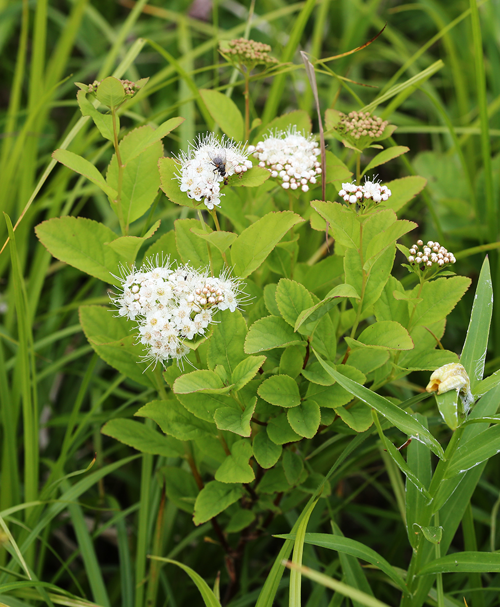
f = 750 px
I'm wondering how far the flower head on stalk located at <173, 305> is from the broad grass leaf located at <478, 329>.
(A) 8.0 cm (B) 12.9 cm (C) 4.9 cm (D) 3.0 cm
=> (B)
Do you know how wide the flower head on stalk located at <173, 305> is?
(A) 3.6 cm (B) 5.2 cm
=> (B)
